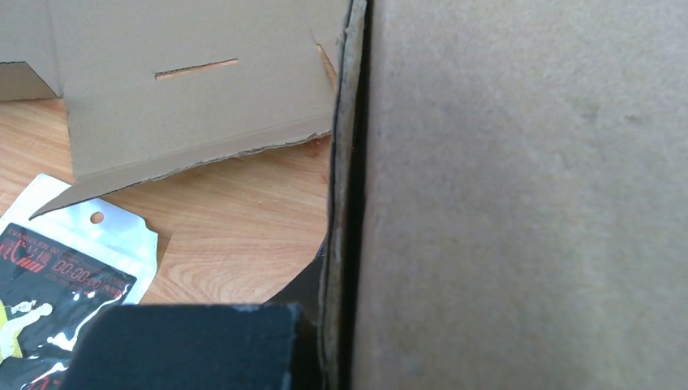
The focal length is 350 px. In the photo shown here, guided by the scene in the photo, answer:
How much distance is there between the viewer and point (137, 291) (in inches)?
8.19

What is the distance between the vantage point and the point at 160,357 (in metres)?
0.030

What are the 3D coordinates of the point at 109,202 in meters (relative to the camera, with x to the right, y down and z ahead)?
(-0.153, 0.003, 0.221)

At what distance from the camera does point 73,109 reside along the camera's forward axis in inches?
9.24

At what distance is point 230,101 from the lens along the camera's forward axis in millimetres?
248

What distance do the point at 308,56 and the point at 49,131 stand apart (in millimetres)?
183

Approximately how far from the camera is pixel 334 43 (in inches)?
10.64

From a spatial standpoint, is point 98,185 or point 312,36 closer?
point 98,185

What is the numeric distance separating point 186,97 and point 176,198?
0.242ft

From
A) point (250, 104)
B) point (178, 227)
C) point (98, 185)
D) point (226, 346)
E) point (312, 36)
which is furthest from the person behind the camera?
point (312, 36)

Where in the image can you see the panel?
[527, 203]

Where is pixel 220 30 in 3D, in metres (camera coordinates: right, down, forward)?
(-0.099, -0.127, 0.264)

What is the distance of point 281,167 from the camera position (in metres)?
0.241

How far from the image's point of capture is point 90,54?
248 millimetres

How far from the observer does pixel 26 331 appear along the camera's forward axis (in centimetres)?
19.3

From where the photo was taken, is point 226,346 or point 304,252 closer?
point 226,346

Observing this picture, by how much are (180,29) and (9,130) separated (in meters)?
0.131

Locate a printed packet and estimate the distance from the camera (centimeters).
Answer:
[57,276], 20.3 centimeters

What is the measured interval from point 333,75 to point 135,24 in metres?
0.152
